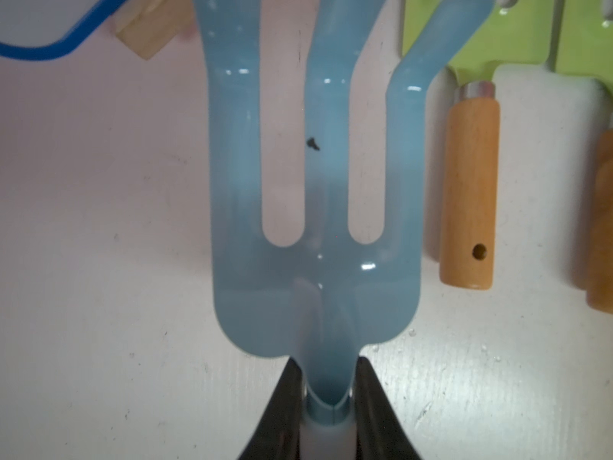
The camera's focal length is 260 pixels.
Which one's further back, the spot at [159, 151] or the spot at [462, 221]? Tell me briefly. The spot at [159, 151] is farther.
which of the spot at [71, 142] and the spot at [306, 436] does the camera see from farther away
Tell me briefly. Looks like the spot at [71, 142].
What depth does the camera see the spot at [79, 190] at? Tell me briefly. The camera is 166mm from the spot at [79, 190].
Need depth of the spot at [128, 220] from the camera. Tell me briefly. About 162mm from the camera.
